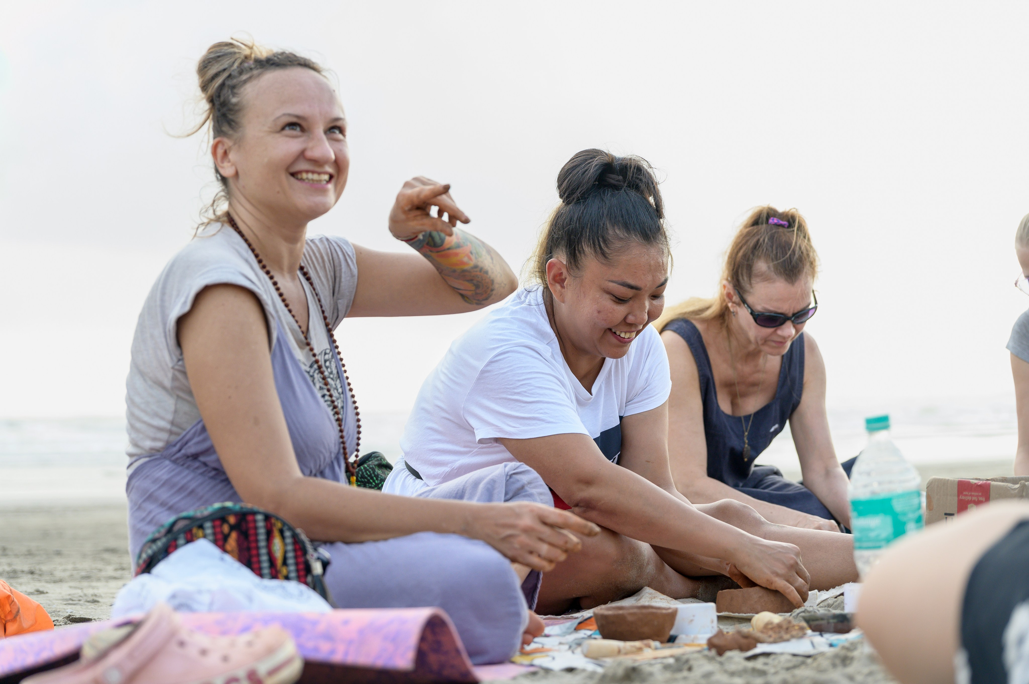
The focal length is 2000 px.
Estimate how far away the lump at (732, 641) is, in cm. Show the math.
Edges: (708, 648), (757, 639)
Physical size ≈ 6.1 cm
Size in the image = √((757 − 708)² + (648 − 639)²) = 50 px
Distance from the camera = focal length × physical size ÷ size in the image = 2000 × 6.1 ÷ 50 = 244.0 cm
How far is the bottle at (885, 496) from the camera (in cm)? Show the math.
Edges: (866, 417), (879, 555)
Physical size ≈ 16.3 cm
Size in the image = √((879 − 866)² + (555 − 417)²) = 139 px
Distance from the camera = focal length × physical size ÷ size in the image = 2000 × 16.3 ÷ 139 = 234.5 cm
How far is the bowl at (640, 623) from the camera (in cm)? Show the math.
Edges: (595, 621), (674, 623)
Physical size ≈ 10.3 cm
Size in the image = √((674 − 595)² + (623 − 621)²) = 79 px
Distance from the camera = focal length × physical size ÷ size in the image = 2000 × 10.3 ÷ 79 = 260.8 cm
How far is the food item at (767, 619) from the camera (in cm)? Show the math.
Edges: (751, 628), (778, 614)
Physical size ≈ 4.0 cm
Size in the image = √((778 − 751)² + (628 − 614)²) = 30 px
Distance from the camera = focal length × physical size ÷ size in the image = 2000 × 4.0 ÷ 30 = 266.7 cm
